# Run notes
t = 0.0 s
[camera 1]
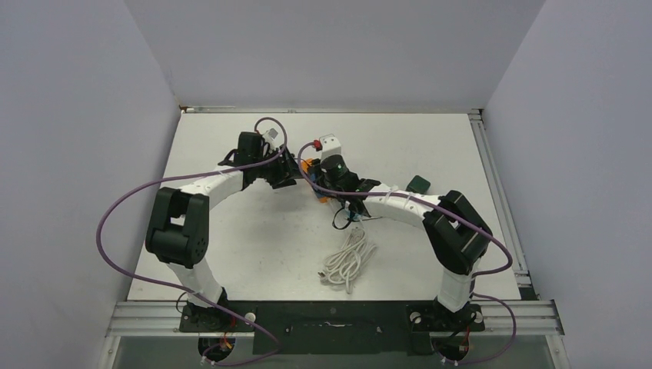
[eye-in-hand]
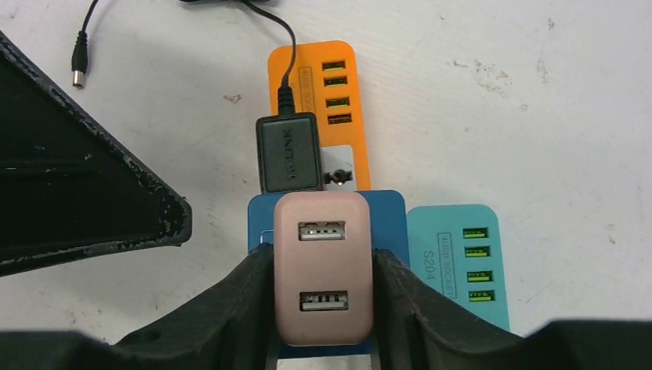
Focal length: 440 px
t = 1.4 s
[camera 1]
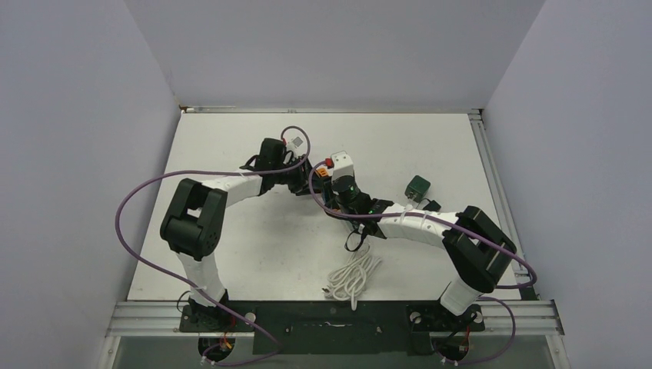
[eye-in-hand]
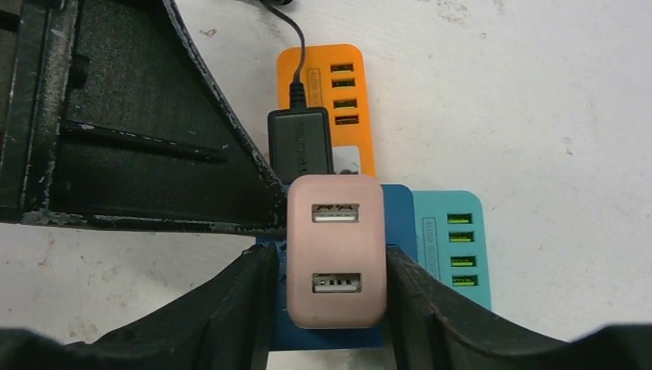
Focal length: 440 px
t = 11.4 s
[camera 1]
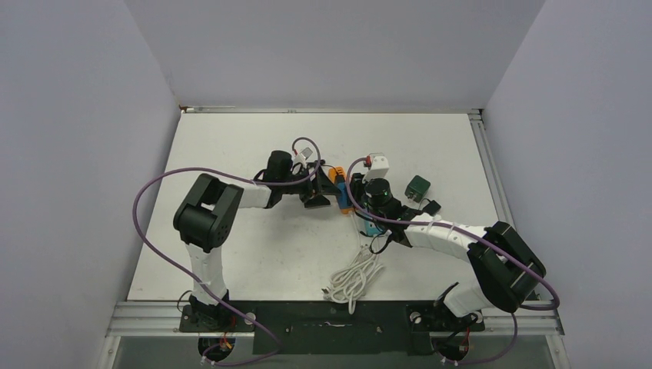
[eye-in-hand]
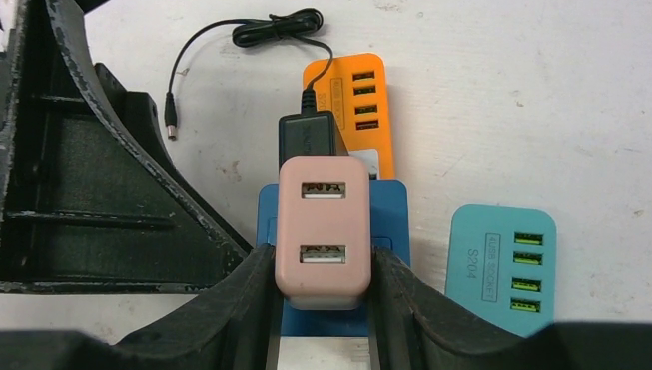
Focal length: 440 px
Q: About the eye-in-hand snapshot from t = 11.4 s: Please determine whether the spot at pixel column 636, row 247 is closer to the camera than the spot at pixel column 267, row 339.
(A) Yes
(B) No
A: B
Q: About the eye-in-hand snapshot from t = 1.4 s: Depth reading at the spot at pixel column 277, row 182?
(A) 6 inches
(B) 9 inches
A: A
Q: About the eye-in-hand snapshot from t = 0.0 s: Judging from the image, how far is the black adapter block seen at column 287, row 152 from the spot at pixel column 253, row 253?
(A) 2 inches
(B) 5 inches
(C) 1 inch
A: A
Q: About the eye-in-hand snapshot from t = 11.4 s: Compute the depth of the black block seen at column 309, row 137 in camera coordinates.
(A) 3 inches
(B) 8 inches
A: B
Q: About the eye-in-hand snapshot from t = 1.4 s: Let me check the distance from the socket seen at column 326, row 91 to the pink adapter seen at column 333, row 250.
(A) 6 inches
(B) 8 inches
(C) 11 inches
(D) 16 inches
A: A
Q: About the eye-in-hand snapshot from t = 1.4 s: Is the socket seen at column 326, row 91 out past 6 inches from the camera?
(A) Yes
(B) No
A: A
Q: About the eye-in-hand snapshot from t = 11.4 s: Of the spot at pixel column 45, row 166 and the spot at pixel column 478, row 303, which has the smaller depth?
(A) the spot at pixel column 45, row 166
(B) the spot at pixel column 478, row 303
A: A
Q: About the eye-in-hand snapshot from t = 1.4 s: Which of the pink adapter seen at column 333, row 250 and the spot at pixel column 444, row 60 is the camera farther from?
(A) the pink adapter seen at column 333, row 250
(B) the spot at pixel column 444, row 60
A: B
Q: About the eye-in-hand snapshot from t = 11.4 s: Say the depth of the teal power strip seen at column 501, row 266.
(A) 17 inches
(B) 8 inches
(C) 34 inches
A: B
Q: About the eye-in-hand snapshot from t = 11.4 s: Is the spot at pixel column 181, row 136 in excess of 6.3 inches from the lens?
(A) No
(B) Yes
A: B
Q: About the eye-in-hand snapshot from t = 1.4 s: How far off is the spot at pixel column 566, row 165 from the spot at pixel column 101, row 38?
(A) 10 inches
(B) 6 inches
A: A
